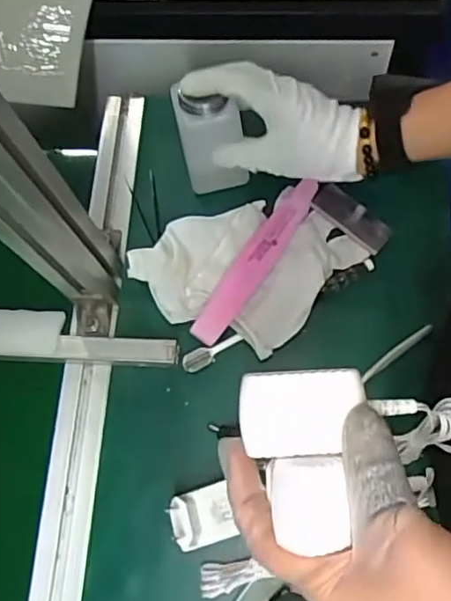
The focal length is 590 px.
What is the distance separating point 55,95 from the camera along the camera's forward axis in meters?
0.553

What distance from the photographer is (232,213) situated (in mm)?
545

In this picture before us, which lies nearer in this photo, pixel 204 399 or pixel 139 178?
pixel 204 399

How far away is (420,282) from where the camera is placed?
20.16 inches

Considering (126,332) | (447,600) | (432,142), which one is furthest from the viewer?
(126,332)

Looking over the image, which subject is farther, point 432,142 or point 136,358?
point 136,358

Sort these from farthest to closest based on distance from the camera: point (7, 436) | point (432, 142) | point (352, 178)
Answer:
point (7, 436)
point (352, 178)
point (432, 142)

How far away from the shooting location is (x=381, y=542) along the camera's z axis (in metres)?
0.237

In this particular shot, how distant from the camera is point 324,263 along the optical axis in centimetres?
52.2

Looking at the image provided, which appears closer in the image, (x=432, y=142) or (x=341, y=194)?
(x=432, y=142)

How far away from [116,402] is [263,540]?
0.262 metres

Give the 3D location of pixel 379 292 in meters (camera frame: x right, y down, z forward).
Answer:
(0.135, -0.007, 0.513)

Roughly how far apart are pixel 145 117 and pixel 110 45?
130 millimetres

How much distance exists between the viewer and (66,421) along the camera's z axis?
0.521 meters

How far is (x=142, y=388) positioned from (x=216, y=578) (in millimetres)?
156

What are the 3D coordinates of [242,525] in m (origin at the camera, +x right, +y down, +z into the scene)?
(0.008, 0.104, 0.283)

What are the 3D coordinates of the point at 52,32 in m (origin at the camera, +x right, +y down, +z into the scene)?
(-0.167, -0.260, 0.565)

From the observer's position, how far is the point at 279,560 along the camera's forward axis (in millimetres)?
269

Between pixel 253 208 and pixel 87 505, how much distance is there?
284 millimetres

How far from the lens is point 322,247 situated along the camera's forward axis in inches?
20.65

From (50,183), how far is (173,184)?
20.2 centimetres

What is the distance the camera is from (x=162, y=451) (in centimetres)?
50.1

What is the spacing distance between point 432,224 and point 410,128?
0.381ft
